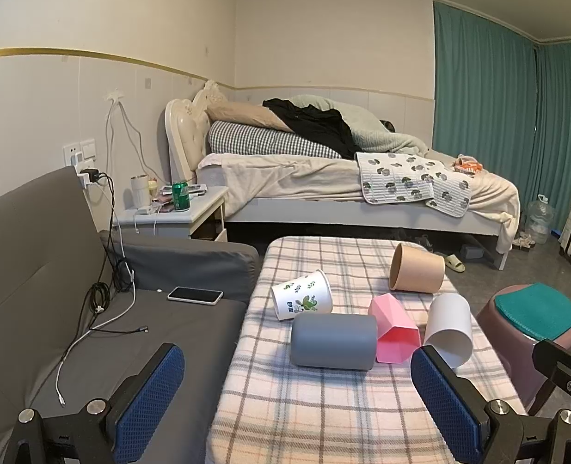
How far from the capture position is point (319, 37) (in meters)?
2.429

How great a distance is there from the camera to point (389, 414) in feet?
0.848

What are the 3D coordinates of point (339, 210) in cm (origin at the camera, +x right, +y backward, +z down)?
(28.5, -149.6, -11.7)

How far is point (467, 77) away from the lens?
2374 millimetres

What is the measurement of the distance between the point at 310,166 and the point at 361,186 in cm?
29.3

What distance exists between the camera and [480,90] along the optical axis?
2.400 m

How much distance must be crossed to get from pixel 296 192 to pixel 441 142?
85.30 inches

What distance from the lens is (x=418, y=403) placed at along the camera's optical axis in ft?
0.879

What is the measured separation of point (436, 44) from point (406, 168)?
216.4 cm

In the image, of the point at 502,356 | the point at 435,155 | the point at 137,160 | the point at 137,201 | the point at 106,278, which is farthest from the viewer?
the point at 435,155

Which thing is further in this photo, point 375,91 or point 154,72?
point 375,91

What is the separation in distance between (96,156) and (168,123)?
1.688ft

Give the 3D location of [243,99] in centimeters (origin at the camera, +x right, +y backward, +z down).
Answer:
(-43.4, -271.8, -138.4)

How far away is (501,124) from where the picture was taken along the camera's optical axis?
2478mm

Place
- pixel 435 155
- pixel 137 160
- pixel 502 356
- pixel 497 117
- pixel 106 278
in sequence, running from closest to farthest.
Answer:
pixel 502 356
pixel 106 278
pixel 137 160
pixel 435 155
pixel 497 117

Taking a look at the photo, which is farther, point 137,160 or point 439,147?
point 439,147

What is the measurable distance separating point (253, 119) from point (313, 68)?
4.541ft

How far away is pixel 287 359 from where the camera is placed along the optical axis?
1.150ft

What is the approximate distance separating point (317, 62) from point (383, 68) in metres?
0.681

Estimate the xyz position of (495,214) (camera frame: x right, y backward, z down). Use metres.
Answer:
(1.265, -1.390, -0.148)

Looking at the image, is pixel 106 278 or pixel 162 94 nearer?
pixel 106 278

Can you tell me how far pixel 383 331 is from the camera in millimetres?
323

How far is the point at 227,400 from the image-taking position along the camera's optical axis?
28.5cm
